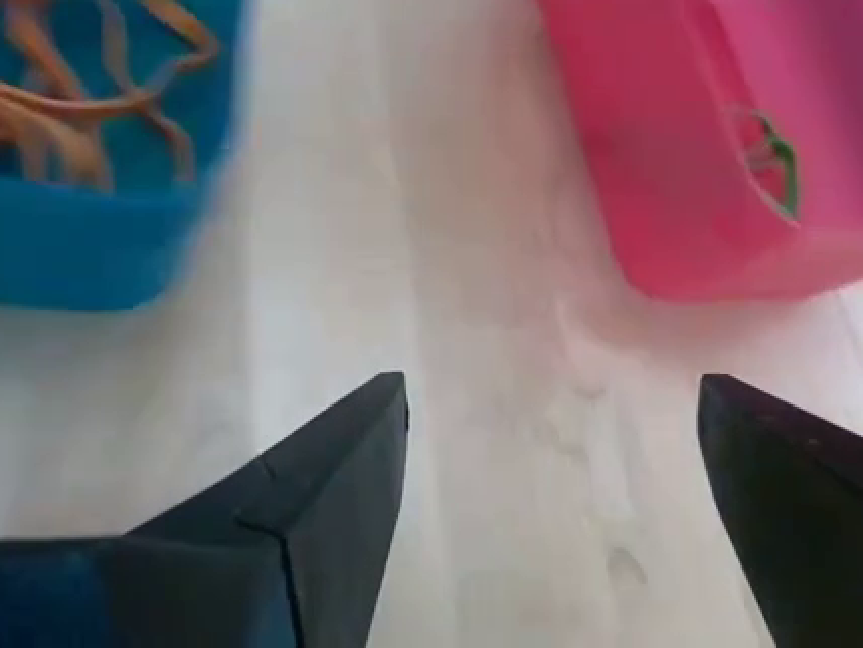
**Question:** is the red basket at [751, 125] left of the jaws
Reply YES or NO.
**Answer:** NO

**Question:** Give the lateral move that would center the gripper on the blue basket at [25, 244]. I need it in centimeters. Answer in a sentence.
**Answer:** Relative to the jaws, the side-to-side position of the blue basket at [25, 244] is 9.2cm to the left.

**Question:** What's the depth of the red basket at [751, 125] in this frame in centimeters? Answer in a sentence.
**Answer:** In this image, the depth of the red basket at [751, 125] is roughly 29.8cm.

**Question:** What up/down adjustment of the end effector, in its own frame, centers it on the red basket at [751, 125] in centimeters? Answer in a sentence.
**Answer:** In the end effector's frame, the red basket at [751, 125]'s up/down displacement from the approach line is 2.2cm up.

